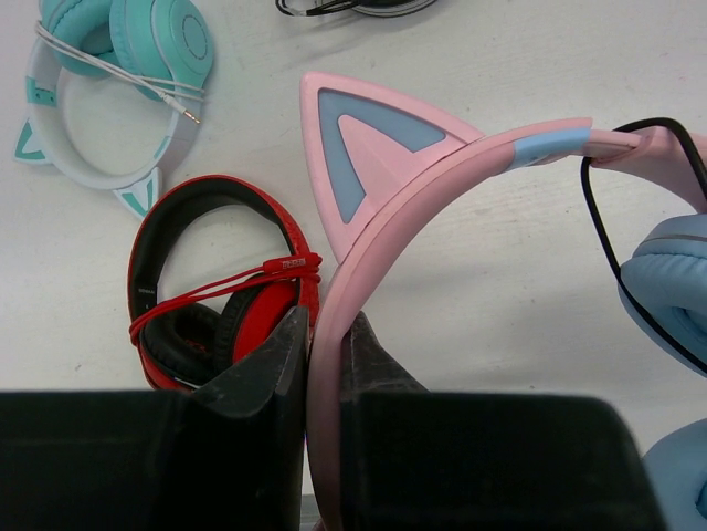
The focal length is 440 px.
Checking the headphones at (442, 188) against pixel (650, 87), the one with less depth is the headphones at (442, 188).
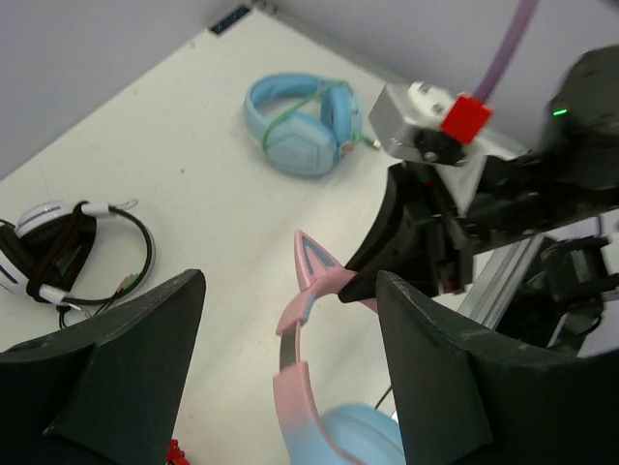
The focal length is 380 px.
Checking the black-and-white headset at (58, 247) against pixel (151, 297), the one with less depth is pixel (151, 297).
